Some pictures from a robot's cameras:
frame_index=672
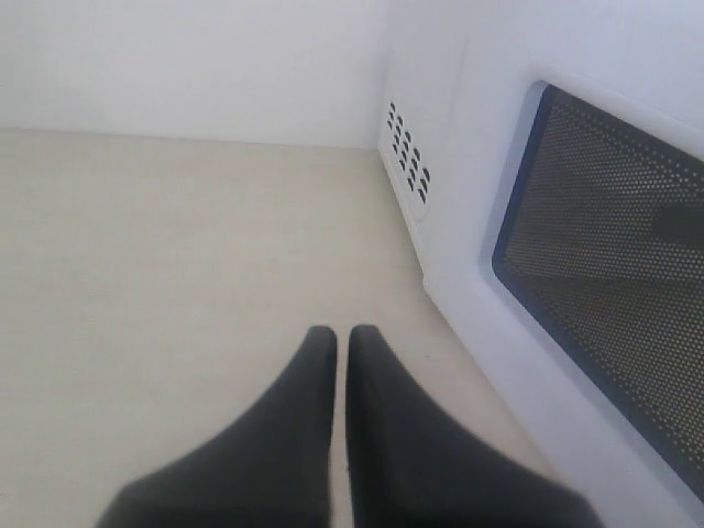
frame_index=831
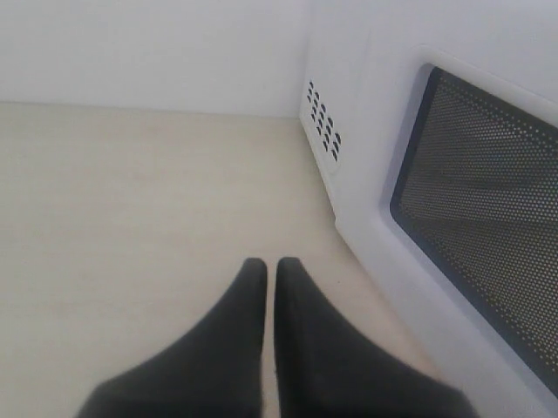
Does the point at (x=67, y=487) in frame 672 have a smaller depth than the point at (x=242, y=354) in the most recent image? No
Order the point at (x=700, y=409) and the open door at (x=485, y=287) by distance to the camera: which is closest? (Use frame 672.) point at (x=700, y=409)
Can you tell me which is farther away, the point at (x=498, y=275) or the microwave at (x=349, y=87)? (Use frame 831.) microwave at (x=349, y=87)
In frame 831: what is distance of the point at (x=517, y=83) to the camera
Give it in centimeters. 21.7
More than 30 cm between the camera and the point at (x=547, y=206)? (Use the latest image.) No
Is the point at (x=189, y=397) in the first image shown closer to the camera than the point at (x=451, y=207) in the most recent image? No
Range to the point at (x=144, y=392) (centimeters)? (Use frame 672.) 33.1
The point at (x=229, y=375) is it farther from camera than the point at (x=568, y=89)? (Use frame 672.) Yes
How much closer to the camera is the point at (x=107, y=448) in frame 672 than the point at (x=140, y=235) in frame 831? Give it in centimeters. 10.9
